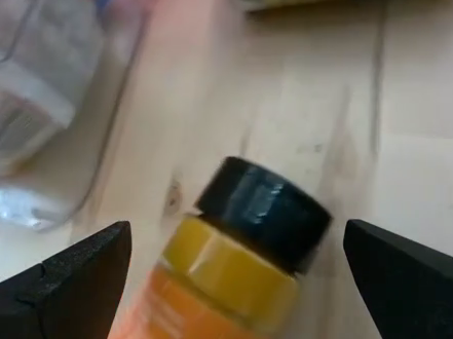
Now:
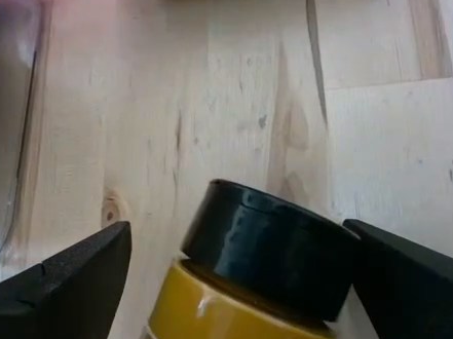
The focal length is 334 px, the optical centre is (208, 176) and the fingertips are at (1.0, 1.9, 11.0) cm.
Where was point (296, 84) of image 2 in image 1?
[353, 123]
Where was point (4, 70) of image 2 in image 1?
[105, 63]
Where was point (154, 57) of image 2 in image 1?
[233, 75]
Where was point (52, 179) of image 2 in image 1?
[129, 162]
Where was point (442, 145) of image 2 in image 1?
out of view
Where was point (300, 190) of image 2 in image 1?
[340, 211]
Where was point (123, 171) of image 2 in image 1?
[190, 166]
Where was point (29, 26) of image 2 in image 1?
[130, 29]
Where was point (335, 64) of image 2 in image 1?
[392, 112]
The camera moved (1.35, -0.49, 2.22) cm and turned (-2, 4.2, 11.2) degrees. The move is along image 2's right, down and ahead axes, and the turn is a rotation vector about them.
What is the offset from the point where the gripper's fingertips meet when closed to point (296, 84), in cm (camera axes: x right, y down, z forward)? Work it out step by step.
In image 1: (353, 123)
Lens distortion: small
With the camera's turn undone = (353, 123) rotated by (2, -4.2, -11.2) degrees = (312, 88)
Shift in x = 312 − 296 = 16 px
Pixels from centre = 312 − 208 = 104 px
Depth = (focal length × move right − pixels from centre × move ahead) ÷ shift = (334 × 1.35 − 104 × 2.22) ÷ 16 = (450.9 − 230.88) ÷ 16 = 220.02 ÷ 16 = 13.8 cm
Right of the camera = (x − centre x) × depth ÷ focal length = (296 − 208) × 13.8 ÷ 334 = 3.6 cm
Down from the camera = (y − centre y) × depth ÷ focal length = (84 − 176) × 13.8 ÷ 334 = -3.8 cm
From the fingertips = (right, down, depth) − fingertips = (3.6, -3.8, 13.8) − (1.0, 1.9, 11.0) = (2.6, -5.7, 2.8) cm
Between the fingers? no
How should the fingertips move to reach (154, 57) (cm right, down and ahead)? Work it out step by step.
In image 1: (233, 75)
Lens distortion: small
With the camera's turn undone = (233, 75) rotated by (2, -4.2, -11.2) degrees = (187, 62)
Shift in x = 187 − 154 = 33 px
Pixels from centre = 187 − 208 = -21 px
Depth = (focal length × move right − pixels from centre × move ahead) ÷ shift = (334 × 1.35 − (-21) × 2.22) ÷ 33 = (450.9 − (-46.62)) ÷ 33 = 497.52 ÷ 33 = 15.1 cm
Right of the camera = (x − centre x) × depth ÷ focal length = (154 − 208) × 15.1 ÷ 334 = -2.4 cm
Down from the camera = (y − centre y) × depth ÷ focal length = (57 − 176) × 15.1 ÷ 334 = -5.4 cm
From the fingertips = (right, down, depth) − fingertips = (-2.4, -5.4, 15.1) − (1.0, 1.9, 11.0) = (-3.4, -7.3, 4.1) cm
Between the fingers? no
